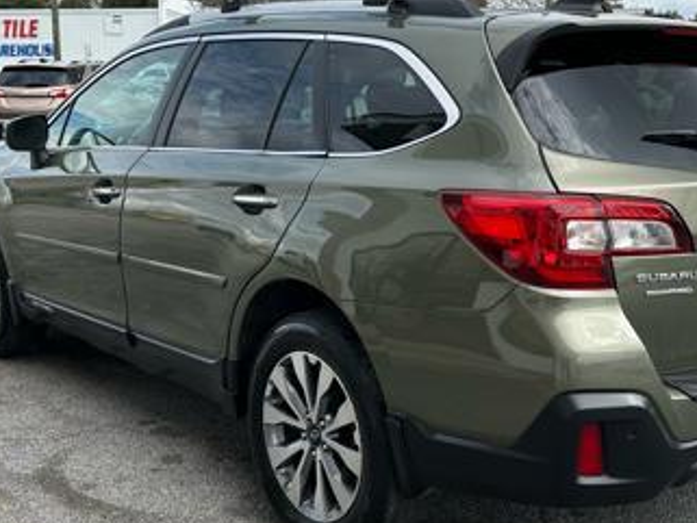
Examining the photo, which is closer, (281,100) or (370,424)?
(370,424)

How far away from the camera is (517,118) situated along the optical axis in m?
2.74

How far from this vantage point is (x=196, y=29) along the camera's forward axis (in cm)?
416

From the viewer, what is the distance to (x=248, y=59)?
12.4ft

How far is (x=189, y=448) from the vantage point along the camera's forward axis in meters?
4.24

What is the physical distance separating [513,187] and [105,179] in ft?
7.32

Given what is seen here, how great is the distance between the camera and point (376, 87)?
10.4 feet

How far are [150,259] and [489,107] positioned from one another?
1.71 m

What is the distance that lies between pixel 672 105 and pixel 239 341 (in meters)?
1.62

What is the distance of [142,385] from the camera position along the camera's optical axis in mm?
5085

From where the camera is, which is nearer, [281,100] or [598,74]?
[598,74]

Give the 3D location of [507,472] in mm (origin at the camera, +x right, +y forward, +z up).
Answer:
(415, 2657, -550)

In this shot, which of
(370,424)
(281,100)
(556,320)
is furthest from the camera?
(281,100)

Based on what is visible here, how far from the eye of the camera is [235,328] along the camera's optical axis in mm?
3521

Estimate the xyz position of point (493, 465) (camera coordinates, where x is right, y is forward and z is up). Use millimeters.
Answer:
(384, 2680, -537)

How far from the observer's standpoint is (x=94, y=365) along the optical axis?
543 centimetres

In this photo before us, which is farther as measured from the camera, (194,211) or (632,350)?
(194,211)

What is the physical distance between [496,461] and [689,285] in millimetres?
697

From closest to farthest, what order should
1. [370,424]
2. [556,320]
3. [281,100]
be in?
1. [556,320]
2. [370,424]
3. [281,100]

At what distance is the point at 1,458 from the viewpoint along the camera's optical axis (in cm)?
413

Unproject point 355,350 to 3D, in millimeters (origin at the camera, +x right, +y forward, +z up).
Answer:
(21, 3047, -264)

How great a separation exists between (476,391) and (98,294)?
2.23m

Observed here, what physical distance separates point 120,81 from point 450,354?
249cm
